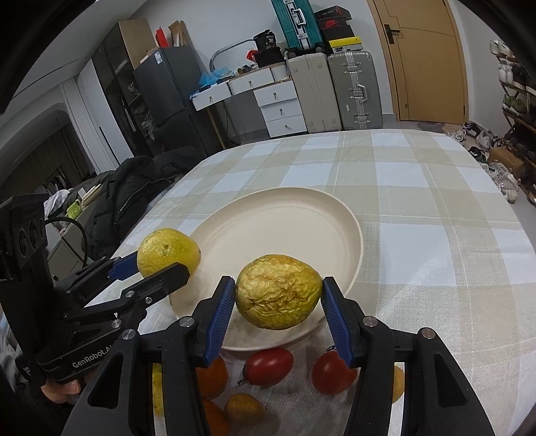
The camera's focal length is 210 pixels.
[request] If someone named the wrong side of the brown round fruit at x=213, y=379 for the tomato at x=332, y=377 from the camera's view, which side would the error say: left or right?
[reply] left
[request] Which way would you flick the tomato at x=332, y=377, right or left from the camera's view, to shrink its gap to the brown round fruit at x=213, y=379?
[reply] left
